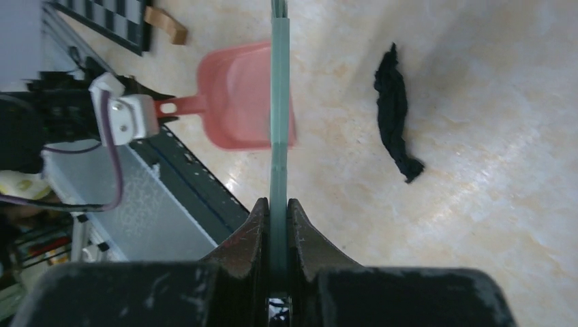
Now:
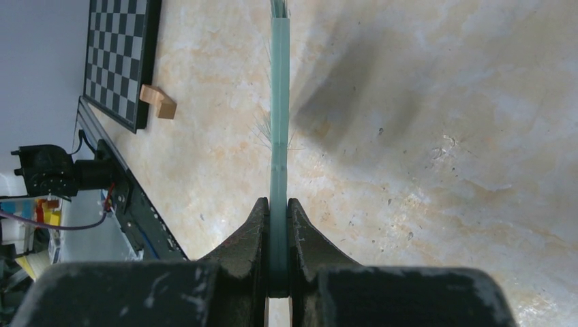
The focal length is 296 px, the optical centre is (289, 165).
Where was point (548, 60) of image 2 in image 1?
[506, 41]
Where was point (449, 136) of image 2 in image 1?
[436, 85]
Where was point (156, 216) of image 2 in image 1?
[170, 134]
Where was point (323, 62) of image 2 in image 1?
[345, 13]
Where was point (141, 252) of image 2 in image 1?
[156, 165]
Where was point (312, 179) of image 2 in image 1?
[329, 109]
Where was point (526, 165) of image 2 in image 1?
[479, 108]
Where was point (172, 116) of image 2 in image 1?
[183, 42]
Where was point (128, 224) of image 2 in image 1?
[138, 141]
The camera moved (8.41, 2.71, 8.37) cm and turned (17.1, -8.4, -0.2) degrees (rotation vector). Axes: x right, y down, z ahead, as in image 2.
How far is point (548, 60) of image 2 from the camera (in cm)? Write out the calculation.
Same point in image 1: (506, 41)
Lens distortion: small
Without the rotation = (506, 41) rotated by (-17.1, 8.4, 0.2) degrees = (560, 128)
Parallax in y = 128 − 60 = 68 px
Pixels from centre = 128 − 165 = -37 px
Depth = (focal length × move down − pixels from centre × move ahead) ÷ parallax = (296 × 2.71 − (-37) × 8.37) ÷ 68 = (802.16 − (-309.69)) ÷ 68 = 1111.85 ÷ 68 = 16.4 cm
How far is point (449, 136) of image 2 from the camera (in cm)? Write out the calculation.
Same point in image 1: (436, 85)
Lens distortion: small
Without the rotation = (436, 85) rotated by (-17.1, 8.4, 0.2) degrees = (488, 173)
Parallax in x = 488 − 449 = 39 px
Pixels from centre = 488 − 289 = 199 px
Depth = (focal length × move right − pixels from centre × move ahead) ÷ parallax = (296 × 8.41 − 199 × 8.37) ÷ 39 = (2489.36 − 1665.63) ÷ 39 = 823.73 ÷ 39 = 21.1 cm
